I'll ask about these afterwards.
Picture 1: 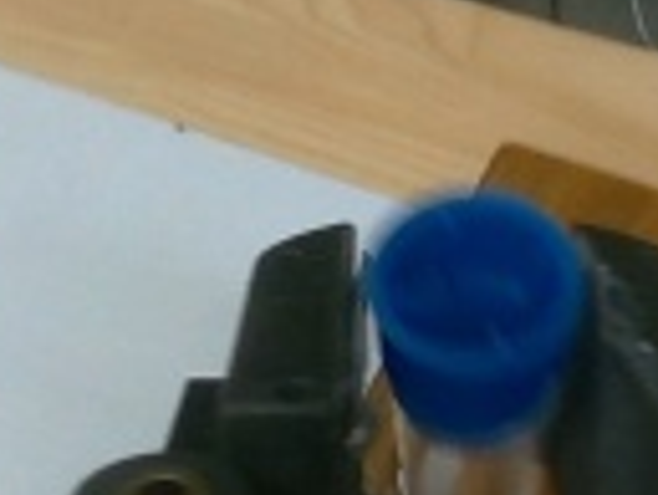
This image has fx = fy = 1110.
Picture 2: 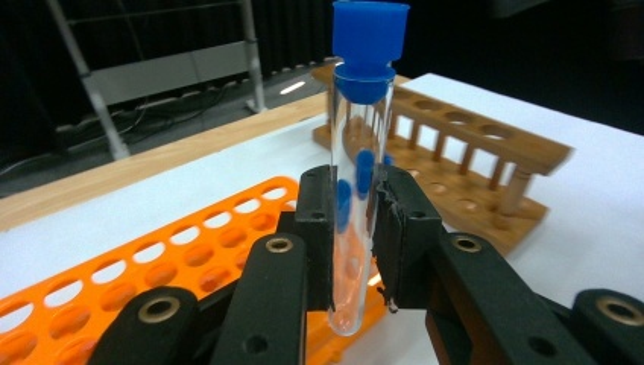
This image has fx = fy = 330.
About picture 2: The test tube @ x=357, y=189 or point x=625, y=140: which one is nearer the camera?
the test tube @ x=357, y=189
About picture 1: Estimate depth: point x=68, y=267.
24.9 cm
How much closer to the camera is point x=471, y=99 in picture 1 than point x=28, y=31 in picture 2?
122.5 cm
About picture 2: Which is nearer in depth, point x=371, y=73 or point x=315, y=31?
point x=371, y=73
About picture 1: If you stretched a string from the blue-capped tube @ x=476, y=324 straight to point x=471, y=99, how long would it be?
23.8 cm
